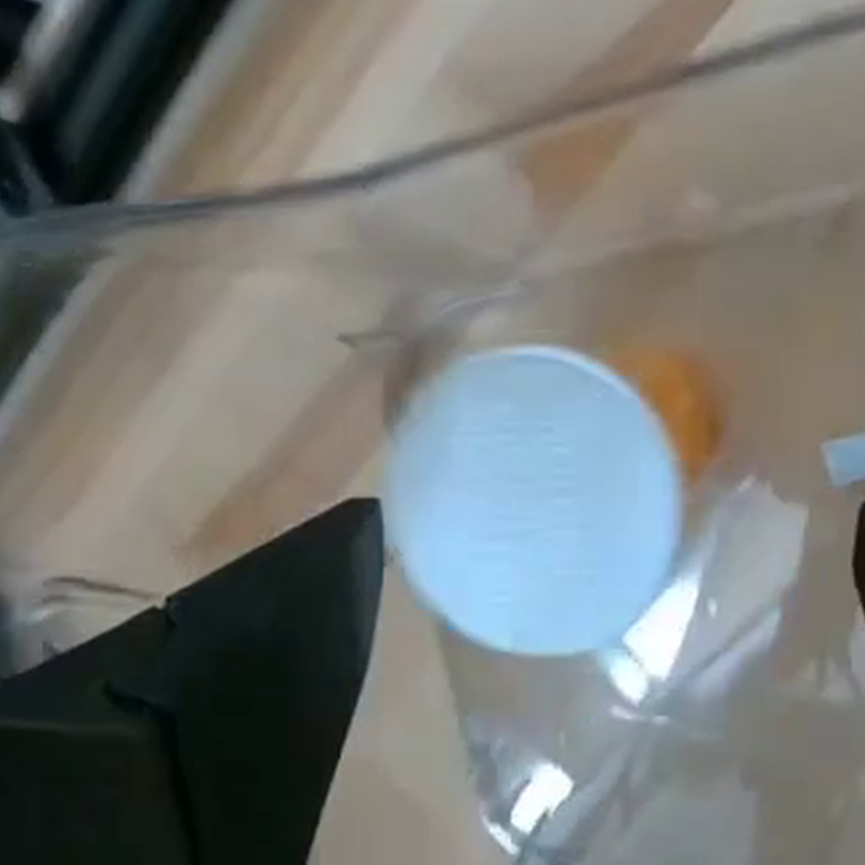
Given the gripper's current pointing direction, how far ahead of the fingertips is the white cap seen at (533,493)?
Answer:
1.2 cm.
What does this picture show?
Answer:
A round white lid on what looks like an orange bottle sits among clear plastic on a wood-patterned surface, with a dark gripper finger reaching in from the lower left.
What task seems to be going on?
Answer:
The gripper seems to be reaching to grasp the white-capped object on or in the clear plastic.
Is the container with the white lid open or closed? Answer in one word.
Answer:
Closed
